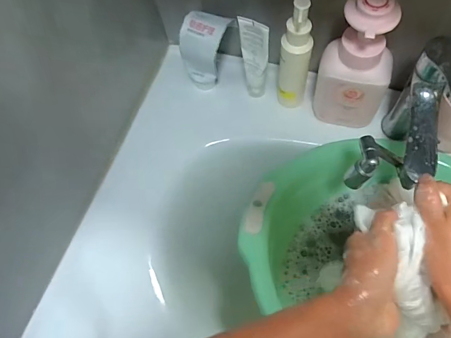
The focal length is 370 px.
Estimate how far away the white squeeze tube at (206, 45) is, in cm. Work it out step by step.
Opposite edges: (218, 15), (197, 87)
Actual size ~ 11.2 cm
Apparent size = sqrt((218 - 197)**2 + (87 - 15)**2) = 75 px
Depth = focal length * actual size / apparent size = 370 * 11.2 / 75 = 55.3 cm
